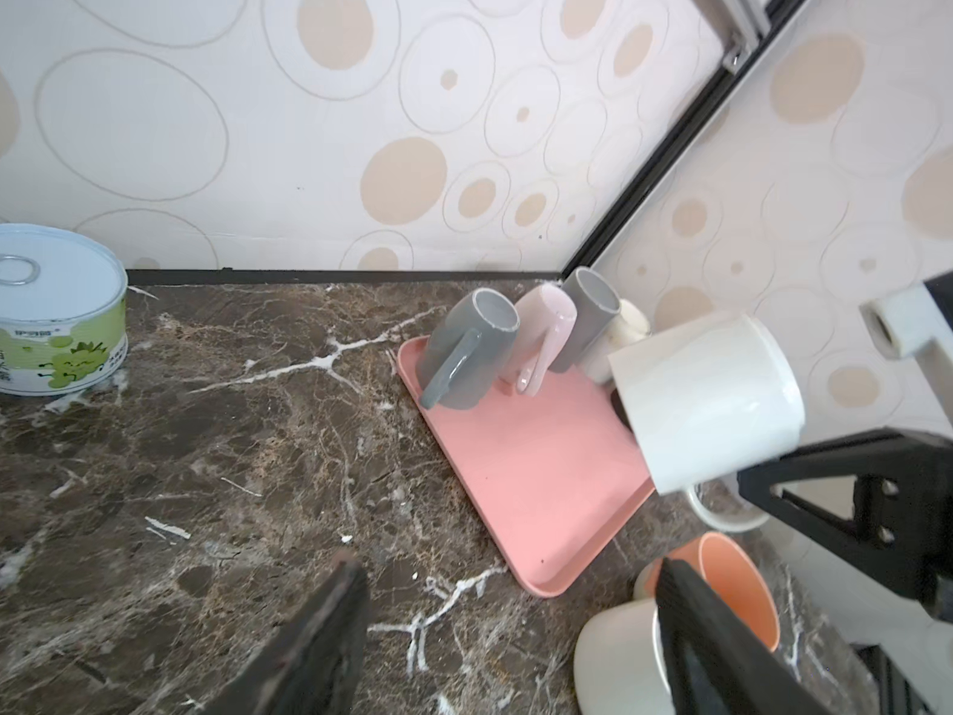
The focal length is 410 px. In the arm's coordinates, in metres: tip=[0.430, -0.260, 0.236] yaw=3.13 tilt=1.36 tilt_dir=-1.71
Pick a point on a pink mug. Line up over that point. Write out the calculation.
Pink mug: at (544, 340)
Spot straight below the gripper: below the picture
Error right in the picture ≈ 0.128 m
Error up in the picture ≈ 0.306 m
Picture right, in the arm's axes = (cos(yaw), sin(yaw)) = (cos(3.13), sin(3.13)) = (-1.000, 0.012)
Picture up, in the arm's axes = (-sin(yaw), cos(yaw)) = (-0.012, -1.000)
Move = error right × picture right + error up × picture up = 0.128 × (-1.000, 0.012) + 0.306 × (-0.012, -1.000) = (-0.132, -0.304) m
Target = tip + move = (0.430, -0.260) + (-0.132, -0.304) = (0.298, -0.564) m
Length of the move = √((-0.132)² + (-0.304)²) = 0.331 m
Lined up already (within 0.02 m)? 0.331 ≥ 0.02, so no
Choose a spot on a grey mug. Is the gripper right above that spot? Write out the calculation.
Grey mug: at (471, 353)
Spot straight below the gripper: below the picture
Error right in the picture ≈ 0.045 m
Error up in the picture ≈ 0.240 m
Picture right, in the arm's axes = (cos(yaw), sin(yaw)) = (cos(3.13), sin(3.13)) = (-1.000, 0.012)
Picture up, in the arm's axes = (-sin(yaw), cos(yaw)) = (-0.012, -1.000)
Move = error right × picture right + error up × picture up = 0.045 × (-1.000, 0.012) + 0.240 × (-0.012, -1.000) = (-0.048, -0.239) m
Target = tip + move = (0.430, -0.260) + (-0.048, -0.239) = (0.382, -0.499) m
Length of the move = √((-0.048)² + (-0.239)²) = 0.244 m
Lined up (within 0.02 m)? 0.244 ≥ 0.02, so no
